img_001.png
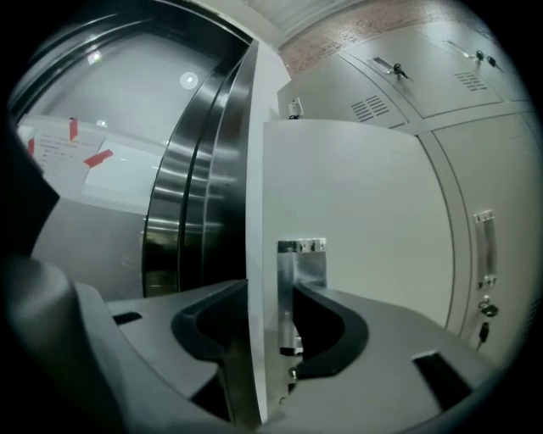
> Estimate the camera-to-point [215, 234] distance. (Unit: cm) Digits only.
17.9
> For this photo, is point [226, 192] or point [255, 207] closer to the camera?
point [226, 192]
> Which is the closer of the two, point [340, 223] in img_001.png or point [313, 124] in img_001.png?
point [340, 223] in img_001.png
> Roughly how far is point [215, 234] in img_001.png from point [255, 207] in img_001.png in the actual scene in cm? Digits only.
10.0
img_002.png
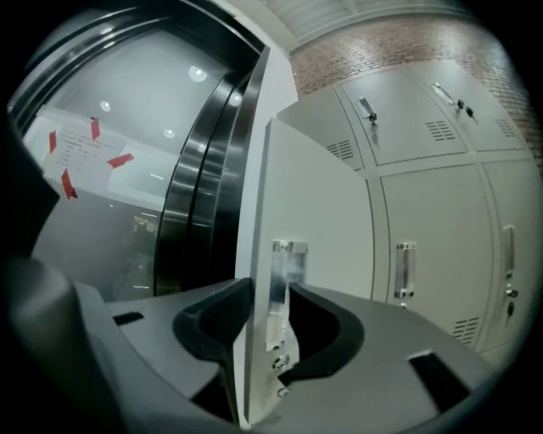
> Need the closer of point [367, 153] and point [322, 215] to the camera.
point [322, 215]
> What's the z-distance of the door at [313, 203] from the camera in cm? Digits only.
13.4
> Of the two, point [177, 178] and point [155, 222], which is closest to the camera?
point [155, 222]
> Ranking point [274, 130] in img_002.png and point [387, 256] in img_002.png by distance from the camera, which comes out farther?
point [387, 256] in img_002.png
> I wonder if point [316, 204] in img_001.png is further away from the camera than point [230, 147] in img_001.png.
nope
